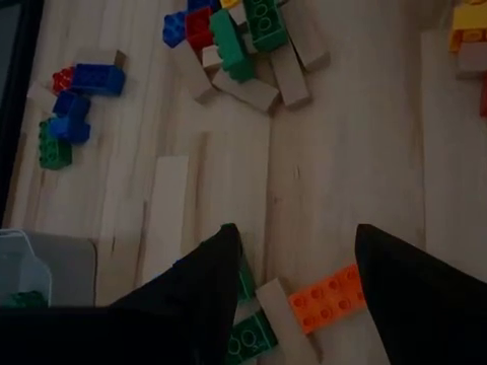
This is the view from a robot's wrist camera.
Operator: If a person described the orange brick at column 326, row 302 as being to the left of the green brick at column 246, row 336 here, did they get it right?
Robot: no
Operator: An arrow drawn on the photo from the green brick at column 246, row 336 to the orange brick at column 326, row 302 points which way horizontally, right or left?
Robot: right
